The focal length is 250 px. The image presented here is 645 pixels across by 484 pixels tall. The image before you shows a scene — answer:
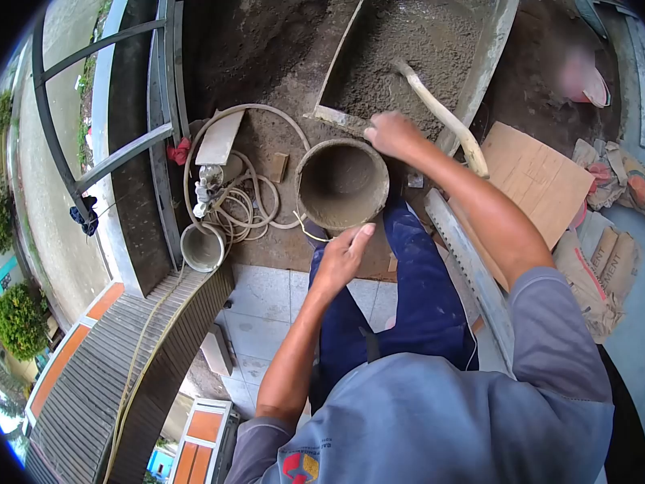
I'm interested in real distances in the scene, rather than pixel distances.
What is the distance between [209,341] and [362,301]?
1196mm

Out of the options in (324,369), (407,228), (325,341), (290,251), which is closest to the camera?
(324,369)

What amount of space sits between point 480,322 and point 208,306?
4.132 feet

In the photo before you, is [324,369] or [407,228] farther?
[407,228]

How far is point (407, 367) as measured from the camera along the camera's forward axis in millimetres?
287

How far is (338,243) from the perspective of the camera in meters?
0.427

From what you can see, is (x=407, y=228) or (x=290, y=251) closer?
(x=407, y=228)

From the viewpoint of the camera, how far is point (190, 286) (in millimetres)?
1060

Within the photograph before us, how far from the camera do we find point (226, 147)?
2.888 feet

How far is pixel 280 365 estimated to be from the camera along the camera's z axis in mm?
371

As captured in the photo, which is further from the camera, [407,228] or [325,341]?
[407,228]

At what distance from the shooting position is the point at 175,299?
38.75 inches

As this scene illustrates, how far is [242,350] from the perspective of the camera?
72.32 inches

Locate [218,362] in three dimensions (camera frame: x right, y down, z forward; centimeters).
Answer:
(-87.3, 97.1, 172.6)

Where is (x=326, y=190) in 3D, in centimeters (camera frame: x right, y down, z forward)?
(1.8, -22.9, 108.8)

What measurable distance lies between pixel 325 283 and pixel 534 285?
315mm

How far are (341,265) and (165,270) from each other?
111.6 centimetres

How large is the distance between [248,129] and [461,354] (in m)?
1.139

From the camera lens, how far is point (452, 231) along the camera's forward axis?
878 millimetres

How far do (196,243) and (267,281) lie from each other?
472 millimetres

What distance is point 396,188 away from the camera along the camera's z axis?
998mm

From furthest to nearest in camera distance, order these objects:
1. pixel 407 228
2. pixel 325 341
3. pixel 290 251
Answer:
pixel 290 251, pixel 407 228, pixel 325 341

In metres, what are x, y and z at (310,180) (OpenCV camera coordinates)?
(-0.046, -0.229, 0.902)
